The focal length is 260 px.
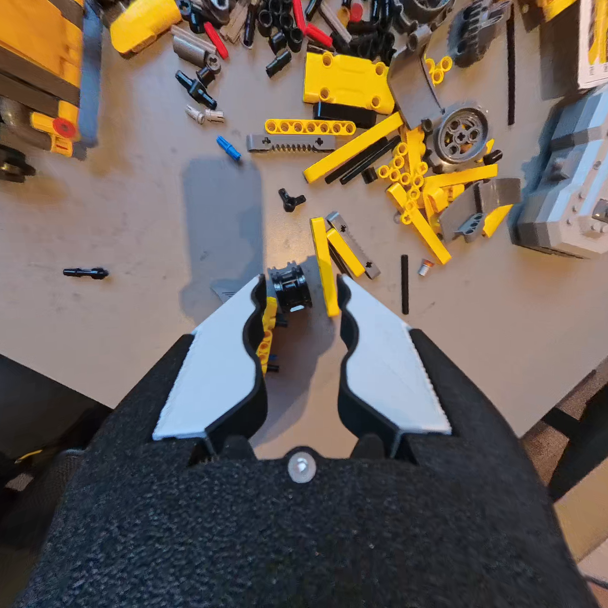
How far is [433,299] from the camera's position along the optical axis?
0.677ft

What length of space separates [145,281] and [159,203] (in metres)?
0.052

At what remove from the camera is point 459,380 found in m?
0.075

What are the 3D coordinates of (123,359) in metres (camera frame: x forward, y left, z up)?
(0.183, 0.130, -0.040)

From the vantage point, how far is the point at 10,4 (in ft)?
0.318

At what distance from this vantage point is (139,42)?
0.133 m

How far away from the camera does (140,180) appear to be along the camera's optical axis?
15.6cm

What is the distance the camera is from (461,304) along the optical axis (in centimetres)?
21.1

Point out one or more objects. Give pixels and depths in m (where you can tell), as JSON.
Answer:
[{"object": "blue pin", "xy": [228, 148], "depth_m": 0.153}, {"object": "yellow holed beam", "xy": [267, 332]}, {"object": "grey block", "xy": [566, 184], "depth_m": 0.166}, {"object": "small black wheel hub", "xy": [291, 291], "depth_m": 0.158}, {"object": "table", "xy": [131, 312], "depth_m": 0.176}, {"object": "black pin", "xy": [85, 272], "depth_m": 0.160}]

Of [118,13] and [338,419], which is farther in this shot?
[338,419]

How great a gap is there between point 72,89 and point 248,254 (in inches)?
4.46

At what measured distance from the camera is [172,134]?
152 mm

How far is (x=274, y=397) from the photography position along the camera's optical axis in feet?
0.689

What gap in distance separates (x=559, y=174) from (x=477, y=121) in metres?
0.068

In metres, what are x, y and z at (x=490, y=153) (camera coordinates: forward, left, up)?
(0.176, -0.129, 0.104)

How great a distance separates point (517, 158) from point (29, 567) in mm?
572

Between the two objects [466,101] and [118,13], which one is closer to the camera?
[118,13]

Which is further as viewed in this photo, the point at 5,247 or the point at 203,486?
the point at 5,247
